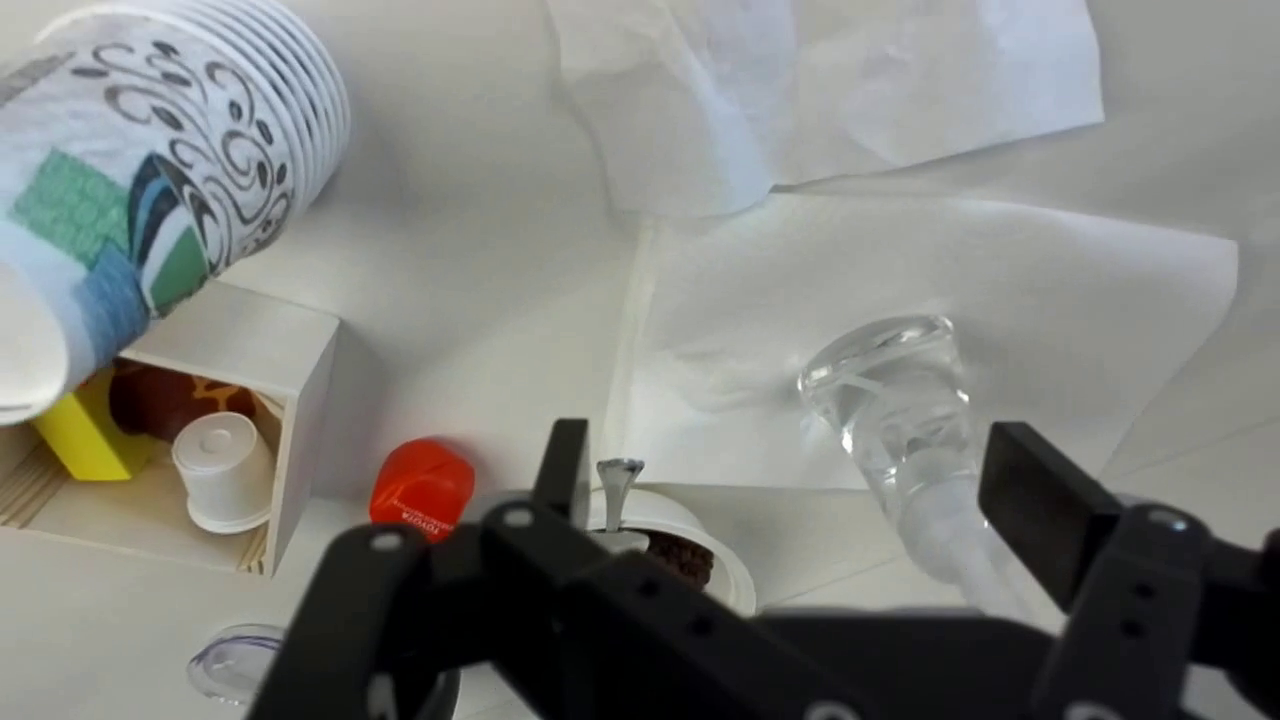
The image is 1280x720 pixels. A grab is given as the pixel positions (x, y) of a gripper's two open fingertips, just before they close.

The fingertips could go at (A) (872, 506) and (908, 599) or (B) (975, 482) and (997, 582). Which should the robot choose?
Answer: B

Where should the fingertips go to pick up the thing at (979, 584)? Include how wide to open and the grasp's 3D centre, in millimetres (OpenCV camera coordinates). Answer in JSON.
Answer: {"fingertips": [[928, 599], [986, 485]], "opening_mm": 66, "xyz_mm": [121, 71, 287]}

